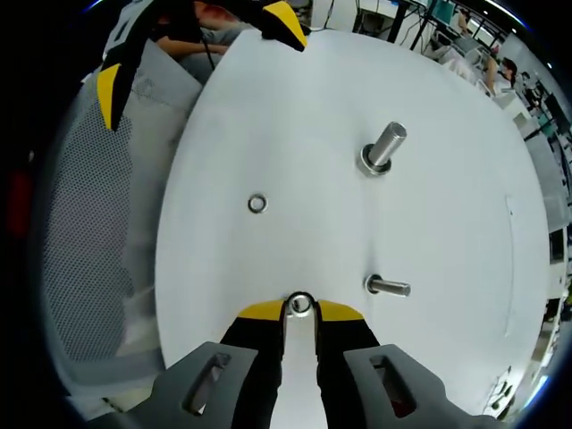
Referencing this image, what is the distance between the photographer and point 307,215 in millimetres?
173

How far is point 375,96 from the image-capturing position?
217mm

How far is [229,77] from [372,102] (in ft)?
0.73

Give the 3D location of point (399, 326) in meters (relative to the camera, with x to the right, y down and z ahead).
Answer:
(0.107, 0.109, 0.147)

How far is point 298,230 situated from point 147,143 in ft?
0.68

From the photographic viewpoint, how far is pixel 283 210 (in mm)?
175

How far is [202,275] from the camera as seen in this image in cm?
16.0

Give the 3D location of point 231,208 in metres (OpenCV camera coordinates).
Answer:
(-0.058, -0.010, 0.175)

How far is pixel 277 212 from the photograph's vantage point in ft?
0.57

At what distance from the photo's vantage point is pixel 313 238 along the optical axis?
0.17 metres

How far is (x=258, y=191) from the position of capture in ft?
0.59

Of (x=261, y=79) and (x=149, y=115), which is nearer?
(x=149, y=115)

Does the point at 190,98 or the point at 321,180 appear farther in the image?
the point at 190,98

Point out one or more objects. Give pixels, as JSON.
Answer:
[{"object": "small ring", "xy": [300, 303]}, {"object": "mesh chair", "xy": [99, 231]}]

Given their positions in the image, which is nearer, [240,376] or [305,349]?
[240,376]

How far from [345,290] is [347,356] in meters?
0.11

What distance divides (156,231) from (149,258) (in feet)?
0.12

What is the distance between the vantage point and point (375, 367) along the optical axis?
0.05 meters
